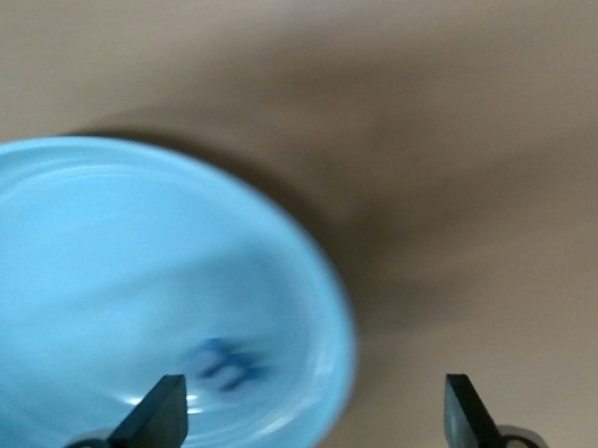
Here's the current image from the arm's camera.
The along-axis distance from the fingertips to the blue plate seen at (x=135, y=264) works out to 3.4 centimeters.
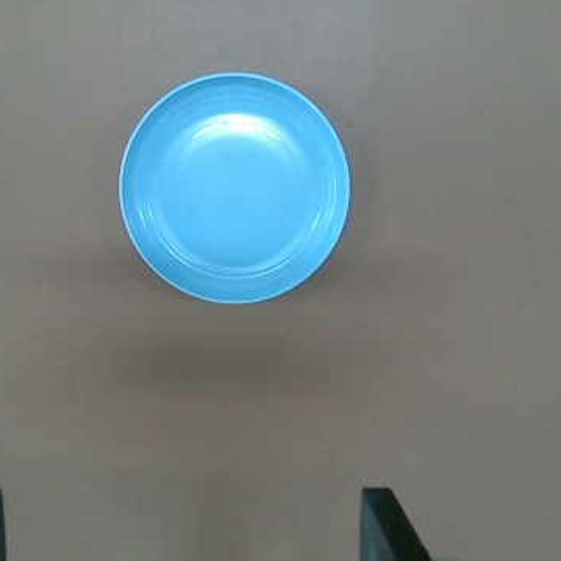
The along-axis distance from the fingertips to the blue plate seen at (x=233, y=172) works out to 38.2 centimeters.
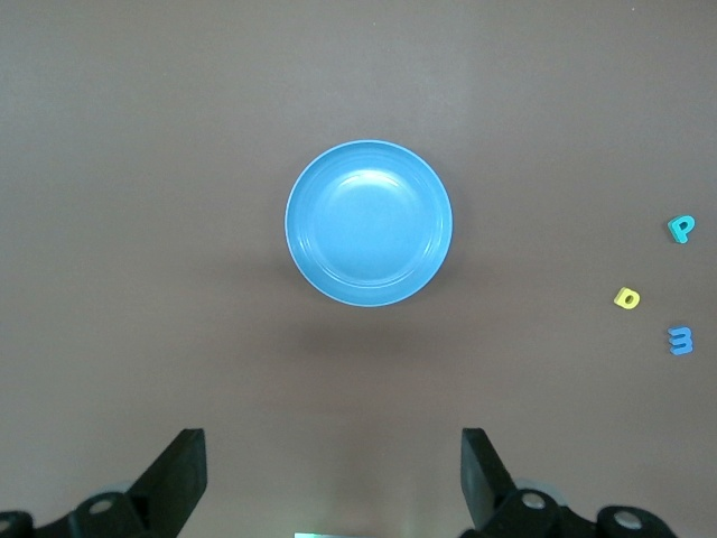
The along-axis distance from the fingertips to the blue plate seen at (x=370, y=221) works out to 37.6 centimeters.
